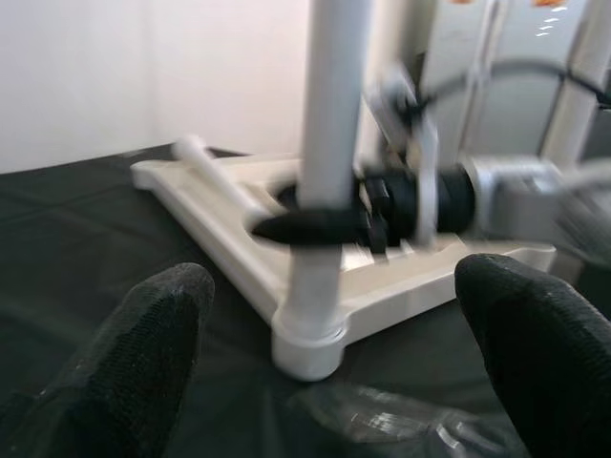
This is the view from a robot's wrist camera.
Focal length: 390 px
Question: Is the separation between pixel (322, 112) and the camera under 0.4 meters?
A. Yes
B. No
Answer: A.

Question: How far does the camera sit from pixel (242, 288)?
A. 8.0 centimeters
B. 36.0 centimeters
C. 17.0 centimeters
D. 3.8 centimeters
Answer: B.

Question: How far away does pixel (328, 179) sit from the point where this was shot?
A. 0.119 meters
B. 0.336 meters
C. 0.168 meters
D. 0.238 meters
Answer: D.

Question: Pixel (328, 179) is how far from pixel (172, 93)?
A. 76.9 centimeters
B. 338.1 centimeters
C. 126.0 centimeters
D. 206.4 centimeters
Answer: A.

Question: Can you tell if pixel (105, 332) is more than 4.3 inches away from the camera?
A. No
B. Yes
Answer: A.

